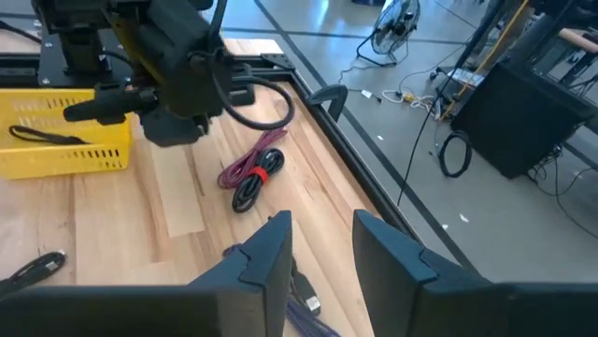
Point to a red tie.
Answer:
[258,175]

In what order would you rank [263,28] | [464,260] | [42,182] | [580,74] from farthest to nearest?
[263,28]
[580,74]
[464,260]
[42,182]

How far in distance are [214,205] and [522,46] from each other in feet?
8.603

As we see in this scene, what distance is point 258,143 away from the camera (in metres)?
0.487

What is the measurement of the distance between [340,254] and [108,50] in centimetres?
49.2

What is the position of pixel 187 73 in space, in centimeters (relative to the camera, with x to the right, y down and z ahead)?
(-8.3, -7.3, 23.1)

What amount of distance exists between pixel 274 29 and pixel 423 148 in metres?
1.806

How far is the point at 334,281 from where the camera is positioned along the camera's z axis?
1.221 ft

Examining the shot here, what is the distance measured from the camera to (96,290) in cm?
3.5

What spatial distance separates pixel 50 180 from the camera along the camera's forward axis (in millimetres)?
368

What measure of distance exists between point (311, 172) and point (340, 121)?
65.50 inches

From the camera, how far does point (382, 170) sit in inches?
72.76

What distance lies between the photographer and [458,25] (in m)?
4.266

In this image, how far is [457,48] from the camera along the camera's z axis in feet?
12.030

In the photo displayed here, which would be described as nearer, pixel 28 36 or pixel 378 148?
pixel 28 36

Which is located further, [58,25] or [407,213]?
[407,213]

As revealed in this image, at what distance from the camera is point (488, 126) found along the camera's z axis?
7.045 feet

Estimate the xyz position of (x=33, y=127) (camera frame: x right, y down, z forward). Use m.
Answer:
(-0.350, -0.056, 0.401)
